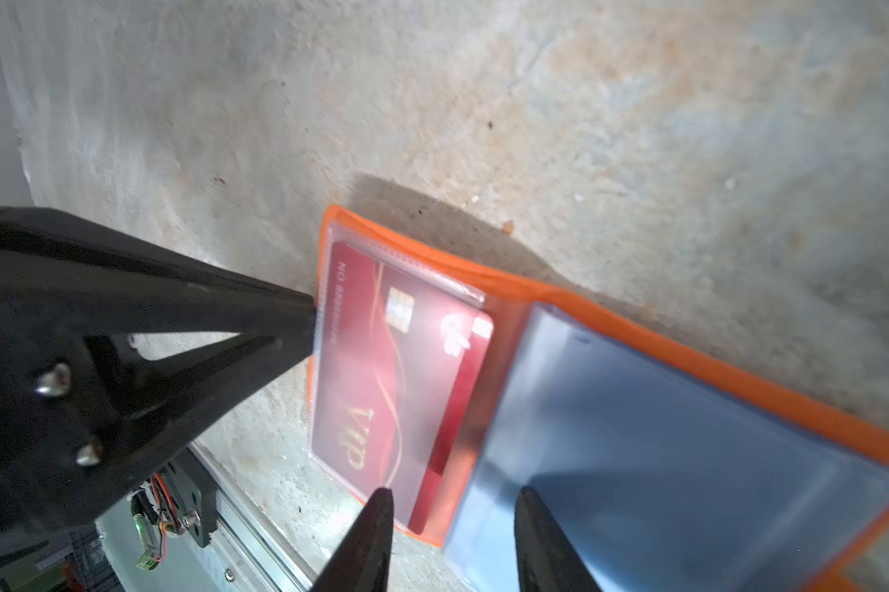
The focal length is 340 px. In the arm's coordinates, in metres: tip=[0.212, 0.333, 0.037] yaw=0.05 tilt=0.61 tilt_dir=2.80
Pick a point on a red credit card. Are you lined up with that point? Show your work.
Red credit card: at (403, 336)
Going straight down, the gripper lands at: (465, 481)
Error right in the image ≈ -0.018 m
Error up in the image ≈ 0.043 m
Image right, in the arm's axes = (cos(yaw), sin(yaw)) = (cos(0.05), sin(0.05)) = (0.999, 0.050)
Image up, in the arm's axes = (-sin(yaw), cos(yaw)) = (-0.050, 0.999)
Move = error right × image right + error up × image up = -0.018 × (0.999, 0.050) + 0.043 × (-0.050, 0.999) = (-0.020, 0.042) m
Target = tip + move = (0.212, 0.333) + (-0.020, 0.042) = (0.192, 0.375) m
Distance to move = √((-0.020)² + 0.042²) = 0.047 m
Lined up (within 0.02 m)? 0.047 ≥ 0.02, so no
